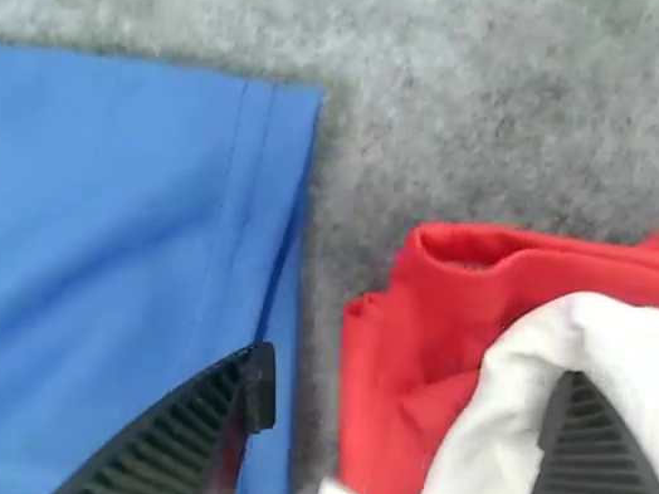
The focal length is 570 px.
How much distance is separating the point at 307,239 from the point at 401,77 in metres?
0.048

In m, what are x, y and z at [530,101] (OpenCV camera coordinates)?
(0.053, -0.038, 0.152)

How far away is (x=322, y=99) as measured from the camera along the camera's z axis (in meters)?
0.146

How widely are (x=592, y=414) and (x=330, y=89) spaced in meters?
0.095

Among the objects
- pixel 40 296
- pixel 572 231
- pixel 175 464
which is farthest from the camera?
pixel 572 231

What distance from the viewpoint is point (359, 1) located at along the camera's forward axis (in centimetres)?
14.4

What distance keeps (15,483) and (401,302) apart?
104 mm

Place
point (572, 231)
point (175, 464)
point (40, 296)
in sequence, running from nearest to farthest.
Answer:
point (175, 464)
point (40, 296)
point (572, 231)

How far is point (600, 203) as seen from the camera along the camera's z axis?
159 mm

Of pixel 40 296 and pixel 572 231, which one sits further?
pixel 572 231

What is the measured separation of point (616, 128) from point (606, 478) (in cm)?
10.2

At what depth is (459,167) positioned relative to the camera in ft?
0.502

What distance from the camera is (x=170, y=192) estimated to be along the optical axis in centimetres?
13.1

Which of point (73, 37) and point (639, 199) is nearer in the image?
point (73, 37)

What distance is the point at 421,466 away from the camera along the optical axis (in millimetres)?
133

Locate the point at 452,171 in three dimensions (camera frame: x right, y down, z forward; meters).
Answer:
(0.033, -0.020, 0.153)

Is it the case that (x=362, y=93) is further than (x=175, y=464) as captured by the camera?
Yes

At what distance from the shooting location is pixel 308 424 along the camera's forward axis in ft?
0.519

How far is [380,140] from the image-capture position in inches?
5.88

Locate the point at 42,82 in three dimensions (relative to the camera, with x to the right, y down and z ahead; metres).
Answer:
(-0.065, -0.037, 0.129)

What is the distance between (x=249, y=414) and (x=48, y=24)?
0.338 feet

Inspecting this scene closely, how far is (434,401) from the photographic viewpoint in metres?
0.131

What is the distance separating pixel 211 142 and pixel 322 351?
0.064 metres
